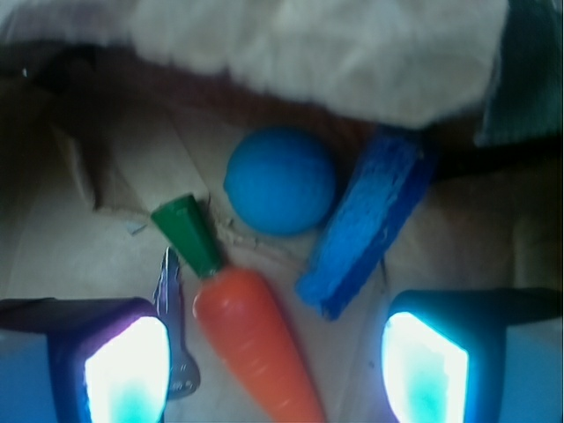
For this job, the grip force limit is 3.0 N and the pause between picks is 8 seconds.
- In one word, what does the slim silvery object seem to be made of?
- Metal
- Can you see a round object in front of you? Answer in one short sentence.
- Yes, I can see a round object.
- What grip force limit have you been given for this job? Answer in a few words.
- 3.0 N
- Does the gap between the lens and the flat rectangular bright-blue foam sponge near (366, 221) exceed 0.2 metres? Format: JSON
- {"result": false}
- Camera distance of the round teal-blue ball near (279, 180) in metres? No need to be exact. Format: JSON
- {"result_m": 0.10}
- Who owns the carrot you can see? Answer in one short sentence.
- I can't tell from the photo who owns the carrot.
